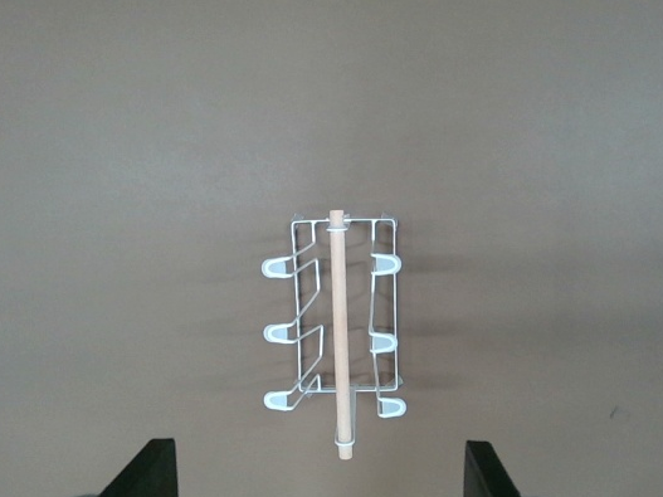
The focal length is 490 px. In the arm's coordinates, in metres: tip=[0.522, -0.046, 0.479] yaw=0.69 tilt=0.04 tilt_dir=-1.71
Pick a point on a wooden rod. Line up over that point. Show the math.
Wooden rod: at (337, 217)
Spot straight below the gripper: (355, 289)
Error right in the image ≈ -0.010 m
Error up in the image ≈ 0.091 m
Image right, in the arm's axes = (cos(yaw), sin(yaw)) = (cos(0.69), sin(0.69)) = (0.771, 0.637)
Image up, in the arm's axes = (-sin(yaw), cos(yaw)) = (-0.637, 0.771)
Move = error right × image right + error up × image up = -0.010 × (0.771, 0.637) + 0.091 × (-0.637, 0.771) = (-0.066, 0.064) m
New position = tip + move = (0.522, -0.046) + (-0.066, 0.064) = (0.456, 0.018) m
Distance to move = √((-0.066)² + 0.064²) = 0.092 m
Lined up to begin with (within 0.02 m)? 0.092 ≥ 0.02, so no
